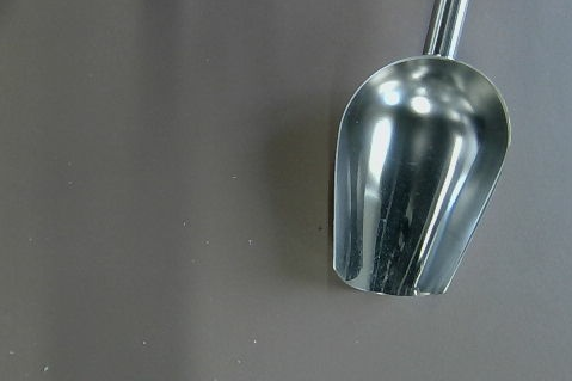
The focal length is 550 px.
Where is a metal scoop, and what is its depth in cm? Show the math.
Location: (424, 133)
Edge pixels: (374, 74), (508, 119)
Size in pixels = √((508 − 374)² + (119 − 74)²) = 141 px
Physical size ≈ 7.8 cm
Distance = focal length × physical size / size in pixels = 550 × 7.8 / 141 = 30.4 cm
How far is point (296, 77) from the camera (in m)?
0.35
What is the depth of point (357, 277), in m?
0.34
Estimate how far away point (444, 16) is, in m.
0.31
